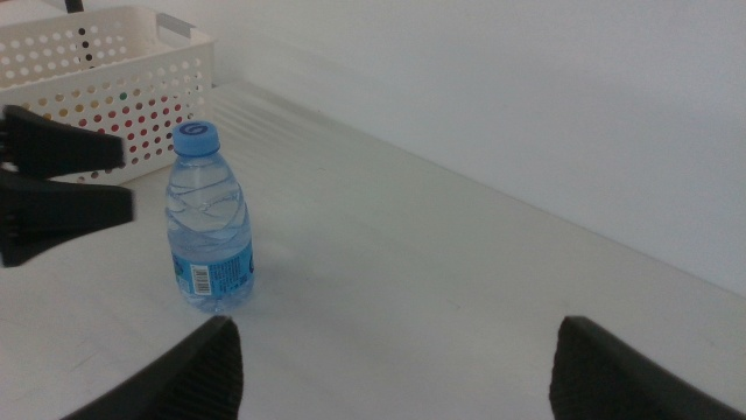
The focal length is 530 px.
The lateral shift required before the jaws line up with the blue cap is 139 millimetres left.
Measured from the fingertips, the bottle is 325 millimetres away.
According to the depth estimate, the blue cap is 390 millimetres from the camera.
